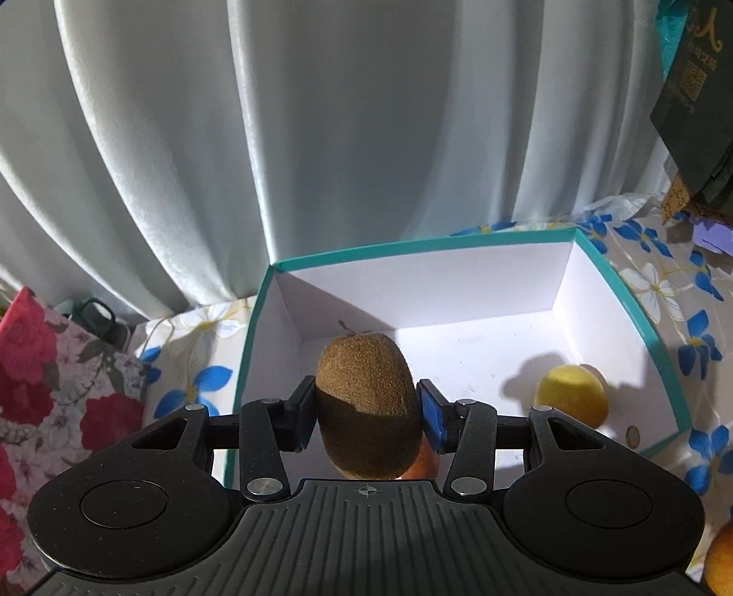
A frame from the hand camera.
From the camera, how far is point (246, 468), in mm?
approximately 65 mm
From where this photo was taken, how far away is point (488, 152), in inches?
approximately 15.1 in
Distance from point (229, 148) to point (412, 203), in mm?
approximately 227 mm
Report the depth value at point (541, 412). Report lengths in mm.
approximately 89 mm
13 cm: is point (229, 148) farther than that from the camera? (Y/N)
Y
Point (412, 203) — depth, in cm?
approximately 41.7 cm
